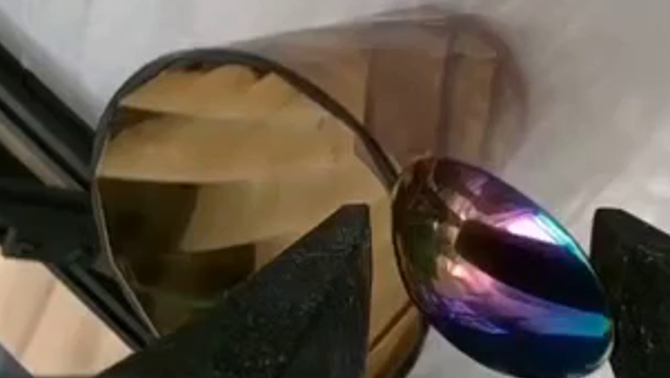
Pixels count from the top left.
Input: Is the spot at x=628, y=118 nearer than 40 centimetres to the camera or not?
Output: Yes
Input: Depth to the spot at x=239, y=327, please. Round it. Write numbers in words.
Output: Seven centimetres
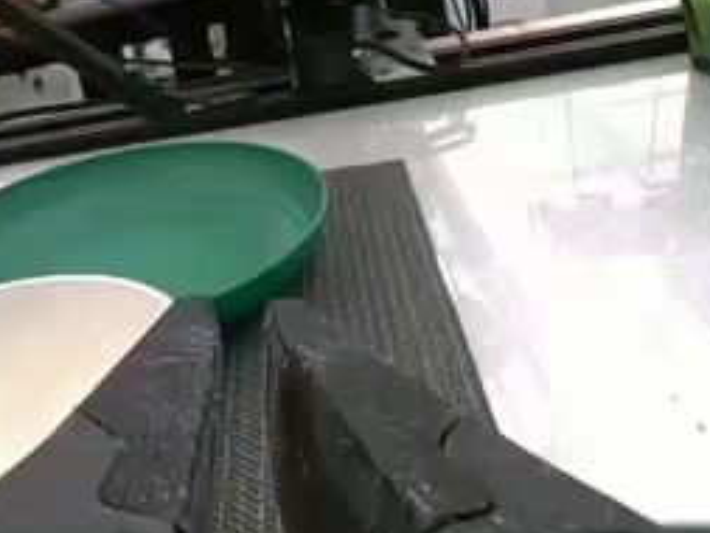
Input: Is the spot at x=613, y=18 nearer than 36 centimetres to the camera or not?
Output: No
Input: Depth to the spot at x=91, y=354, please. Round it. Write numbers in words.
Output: Thirty-nine centimetres
